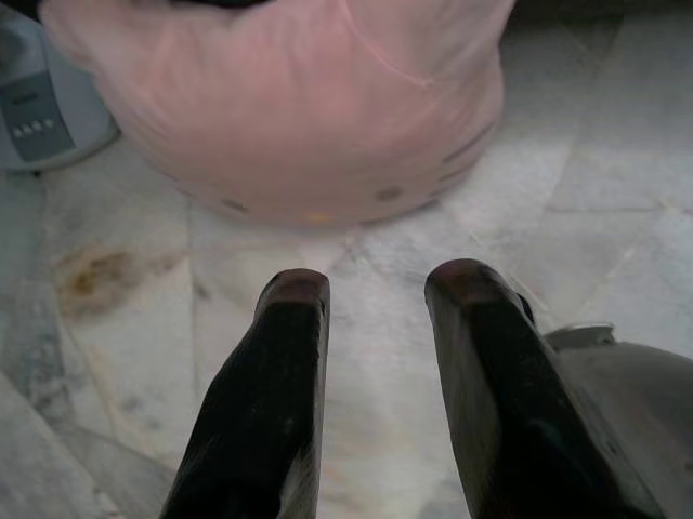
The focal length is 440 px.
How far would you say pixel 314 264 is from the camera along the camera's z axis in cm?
65.5

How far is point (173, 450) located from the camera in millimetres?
688

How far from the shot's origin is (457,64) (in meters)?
0.366

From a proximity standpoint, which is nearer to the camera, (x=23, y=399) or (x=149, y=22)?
(x=149, y=22)

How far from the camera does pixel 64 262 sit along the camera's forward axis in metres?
0.728

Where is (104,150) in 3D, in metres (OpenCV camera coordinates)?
(-0.417, -0.182, 0.738)

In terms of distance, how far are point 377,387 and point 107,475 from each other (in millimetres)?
468

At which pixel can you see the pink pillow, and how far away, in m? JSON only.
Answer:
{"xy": [292, 107], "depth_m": 0.381}

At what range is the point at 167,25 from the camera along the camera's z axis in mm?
369

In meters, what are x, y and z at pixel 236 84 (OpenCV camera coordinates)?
(-0.098, -0.148, 0.374)

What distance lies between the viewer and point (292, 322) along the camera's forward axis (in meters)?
0.072

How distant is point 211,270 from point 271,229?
115 millimetres

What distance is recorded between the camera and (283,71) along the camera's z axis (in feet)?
1.196

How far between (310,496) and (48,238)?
847 mm

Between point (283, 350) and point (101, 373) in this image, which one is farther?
point (101, 373)

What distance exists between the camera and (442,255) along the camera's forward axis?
62.5 cm

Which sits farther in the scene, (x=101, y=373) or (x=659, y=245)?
(x=101, y=373)

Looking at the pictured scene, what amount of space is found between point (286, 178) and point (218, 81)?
116 millimetres
